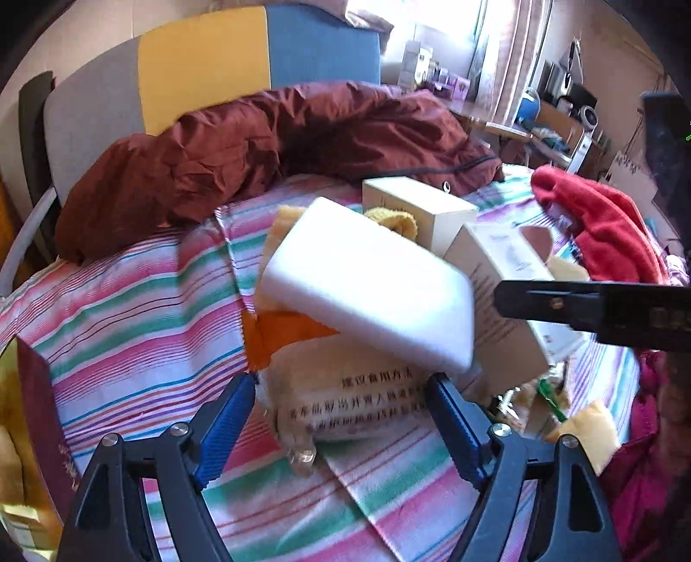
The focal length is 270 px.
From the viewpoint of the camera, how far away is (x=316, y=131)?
0.263 metres

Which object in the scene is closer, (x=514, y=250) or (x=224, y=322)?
(x=514, y=250)

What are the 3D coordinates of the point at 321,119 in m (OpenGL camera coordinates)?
(-0.021, 0.206, -0.250)

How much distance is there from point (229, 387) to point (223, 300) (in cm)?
11.0

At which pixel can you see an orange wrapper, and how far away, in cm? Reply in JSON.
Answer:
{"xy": [284, 337], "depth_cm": 12.3}

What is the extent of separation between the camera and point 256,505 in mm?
113

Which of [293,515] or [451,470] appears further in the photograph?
[451,470]

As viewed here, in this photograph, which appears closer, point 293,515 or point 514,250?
point 293,515

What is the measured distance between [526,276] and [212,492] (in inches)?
8.73

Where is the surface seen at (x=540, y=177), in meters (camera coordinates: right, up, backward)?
(0.394, 0.244, -0.367)

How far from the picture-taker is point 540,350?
9.9cm

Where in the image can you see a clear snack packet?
(350, 398)

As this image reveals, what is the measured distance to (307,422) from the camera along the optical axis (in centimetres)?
9.8

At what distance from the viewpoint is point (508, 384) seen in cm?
12.1

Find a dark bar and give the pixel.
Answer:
(596, 307)

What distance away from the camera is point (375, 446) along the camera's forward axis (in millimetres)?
139

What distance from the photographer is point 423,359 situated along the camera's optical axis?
0.341 feet

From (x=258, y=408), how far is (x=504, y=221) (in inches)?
14.47

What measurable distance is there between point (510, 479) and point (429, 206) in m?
0.173

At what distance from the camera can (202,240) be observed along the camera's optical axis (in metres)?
0.225

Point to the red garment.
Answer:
(604,225)

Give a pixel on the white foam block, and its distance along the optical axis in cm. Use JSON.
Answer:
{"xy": [367, 298], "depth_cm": 10.1}

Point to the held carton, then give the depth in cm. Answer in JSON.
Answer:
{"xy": [496, 335], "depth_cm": 12.5}
